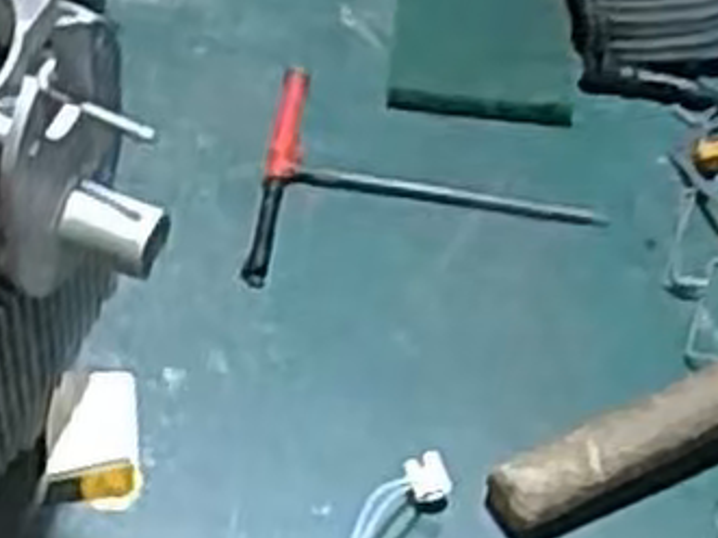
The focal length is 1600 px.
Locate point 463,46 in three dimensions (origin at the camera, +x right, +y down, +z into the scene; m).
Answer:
(0.052, -0.111, 0.801)

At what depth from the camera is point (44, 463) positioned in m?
0.624

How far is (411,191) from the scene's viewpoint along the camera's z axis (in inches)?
29.11

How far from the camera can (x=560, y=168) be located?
0.756 m

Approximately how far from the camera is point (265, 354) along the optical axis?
2.213ft

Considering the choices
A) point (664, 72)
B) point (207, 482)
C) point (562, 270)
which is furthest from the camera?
point (664, 72)

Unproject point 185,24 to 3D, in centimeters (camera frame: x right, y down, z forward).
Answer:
(-8.7, -12.2, 79.8)

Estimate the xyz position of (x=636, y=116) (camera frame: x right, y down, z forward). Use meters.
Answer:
(0.135, -0.075, 0.787)

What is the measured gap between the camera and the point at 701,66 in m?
0.797

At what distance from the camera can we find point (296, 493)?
629 mm

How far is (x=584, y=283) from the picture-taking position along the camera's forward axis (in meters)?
0.712

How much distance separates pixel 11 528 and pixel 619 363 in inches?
10.27

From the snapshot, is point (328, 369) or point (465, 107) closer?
point (328, 369)

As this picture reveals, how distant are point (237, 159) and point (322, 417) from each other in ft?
0.475

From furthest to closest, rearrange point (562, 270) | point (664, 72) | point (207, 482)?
point (664, 72) → point (562, 270) → point (207, 482)

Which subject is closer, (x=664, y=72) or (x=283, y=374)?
(x=283, y=374)

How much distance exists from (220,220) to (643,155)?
8.05 inches

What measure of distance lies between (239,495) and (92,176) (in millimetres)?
173

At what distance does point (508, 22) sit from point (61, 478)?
13.41 inches

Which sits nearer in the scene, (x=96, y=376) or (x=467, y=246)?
(x=96, y=376)

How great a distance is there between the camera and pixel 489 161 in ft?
2.487

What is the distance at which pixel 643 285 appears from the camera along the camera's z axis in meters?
0.712

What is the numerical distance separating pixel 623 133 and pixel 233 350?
230 millimetres
